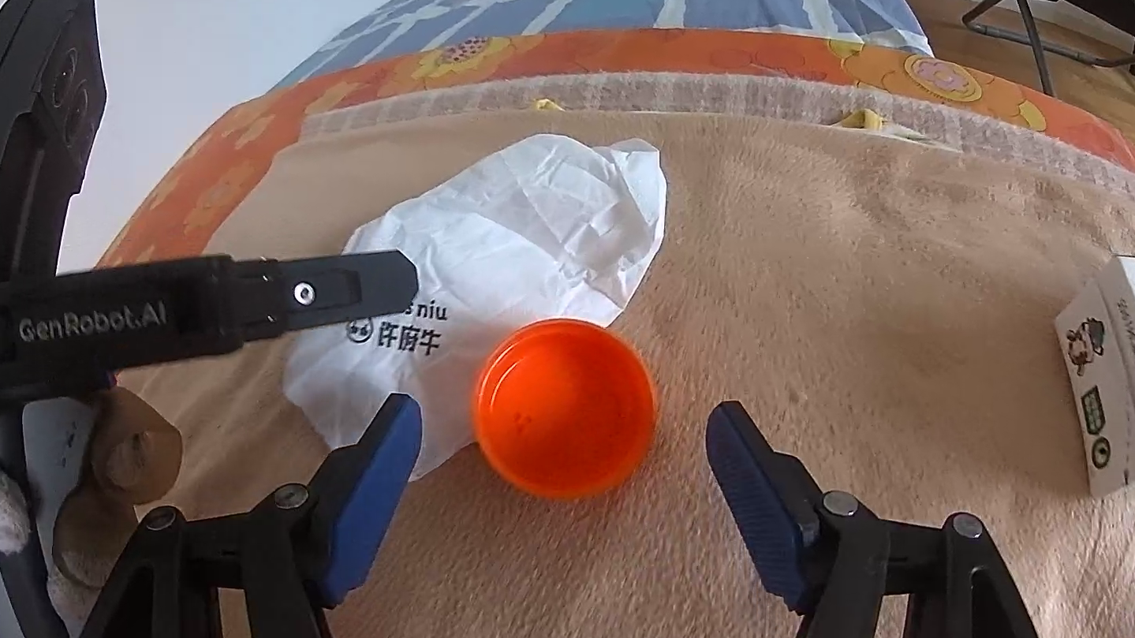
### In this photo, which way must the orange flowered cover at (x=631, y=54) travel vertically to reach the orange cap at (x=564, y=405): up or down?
down

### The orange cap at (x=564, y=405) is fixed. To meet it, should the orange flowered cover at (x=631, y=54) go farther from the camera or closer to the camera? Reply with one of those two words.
closer

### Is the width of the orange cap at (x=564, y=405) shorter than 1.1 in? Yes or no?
no

